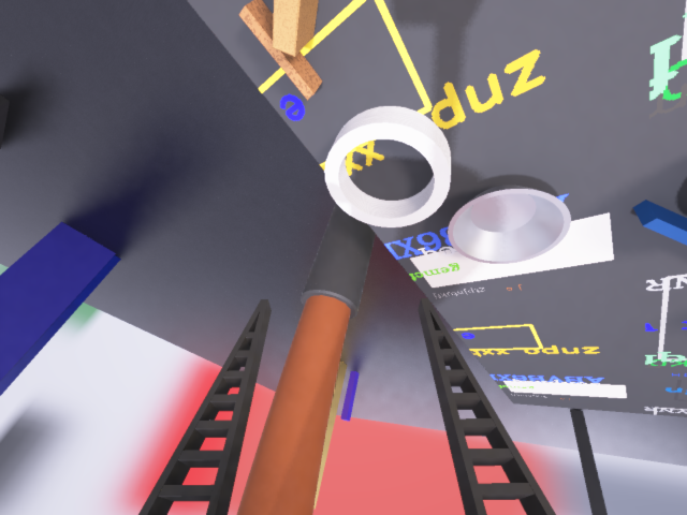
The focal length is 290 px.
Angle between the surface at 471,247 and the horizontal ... 58°
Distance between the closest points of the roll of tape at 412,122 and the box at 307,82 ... 3.2cm
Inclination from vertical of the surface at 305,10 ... 0°
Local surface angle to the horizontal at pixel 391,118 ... 89°
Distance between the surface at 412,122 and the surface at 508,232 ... 14.2cm
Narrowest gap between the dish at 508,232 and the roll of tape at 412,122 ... 1.4cm
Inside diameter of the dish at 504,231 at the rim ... 7.8cm
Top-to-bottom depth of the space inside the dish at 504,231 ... 2.3cm
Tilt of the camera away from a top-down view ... 54°
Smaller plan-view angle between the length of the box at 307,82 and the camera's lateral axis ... 50°
